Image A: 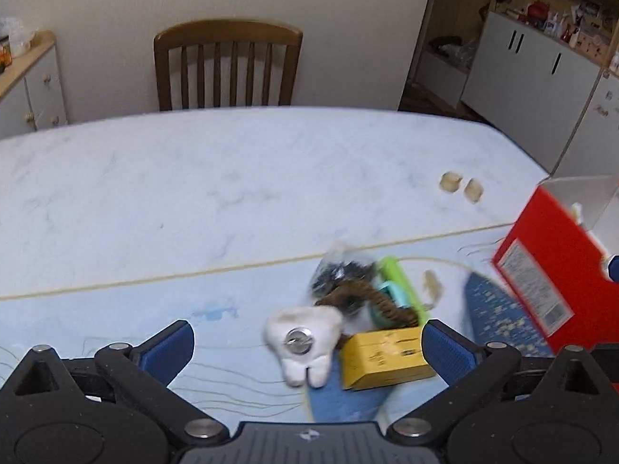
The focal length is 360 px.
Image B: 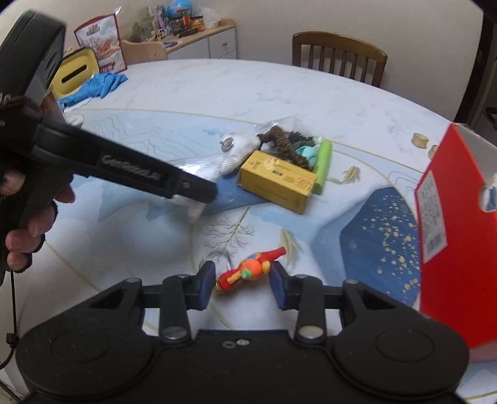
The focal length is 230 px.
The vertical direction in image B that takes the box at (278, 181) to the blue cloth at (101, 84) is up.
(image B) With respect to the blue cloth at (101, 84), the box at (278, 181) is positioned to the right in the frame.
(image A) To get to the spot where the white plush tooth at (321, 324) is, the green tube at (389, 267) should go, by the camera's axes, 6 centimetres left, 3 centimetres down and 7 centimetres back.
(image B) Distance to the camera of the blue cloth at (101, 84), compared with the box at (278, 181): farther.
